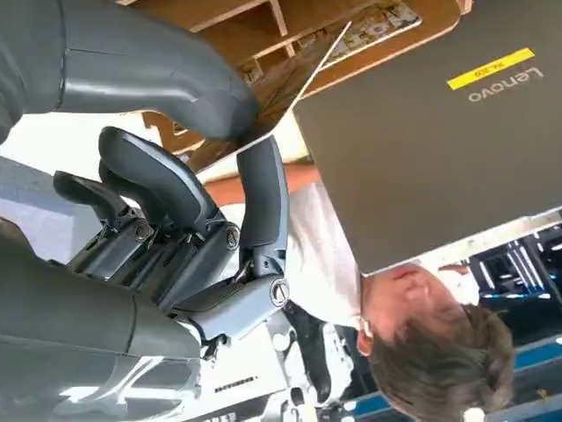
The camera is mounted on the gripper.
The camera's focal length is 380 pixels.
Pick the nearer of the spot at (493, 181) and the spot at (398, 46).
The spot at (398, 46) sits closer.
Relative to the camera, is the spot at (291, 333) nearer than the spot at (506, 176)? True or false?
false
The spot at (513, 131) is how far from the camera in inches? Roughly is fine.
Its depth is about 13 inches.
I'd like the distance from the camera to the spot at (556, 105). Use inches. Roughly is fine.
Depth: 13 inches.
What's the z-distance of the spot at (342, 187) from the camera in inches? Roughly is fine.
About 14 inches.
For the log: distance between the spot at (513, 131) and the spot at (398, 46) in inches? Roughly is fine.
Roughly 7 inches.
